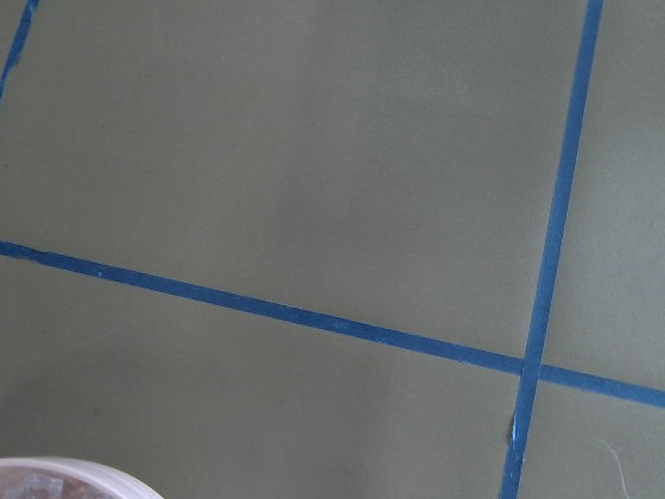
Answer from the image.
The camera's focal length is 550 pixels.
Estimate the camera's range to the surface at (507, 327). Somewhere near 34.6 cm.
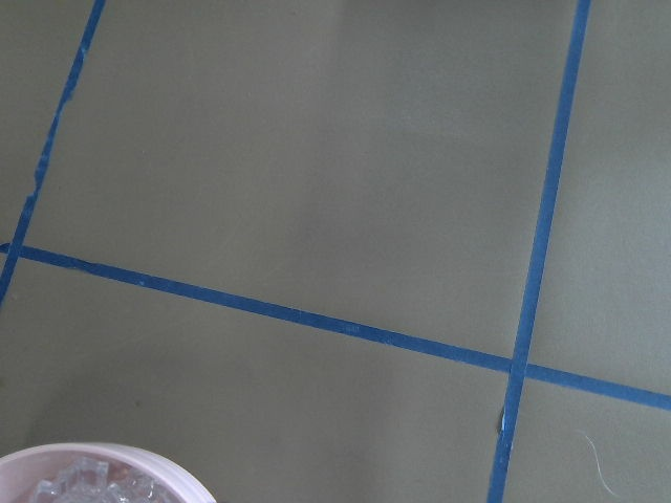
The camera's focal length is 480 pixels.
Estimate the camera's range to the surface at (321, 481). Somewhere near 34.1 cm.
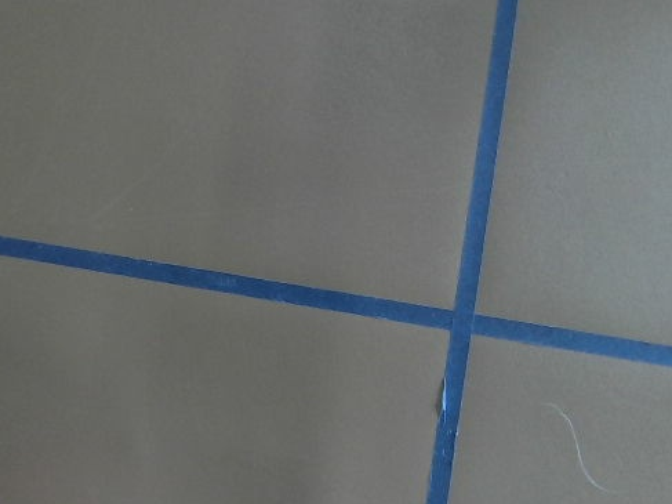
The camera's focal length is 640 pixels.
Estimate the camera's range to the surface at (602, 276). Somewhere near 32.3 cm.
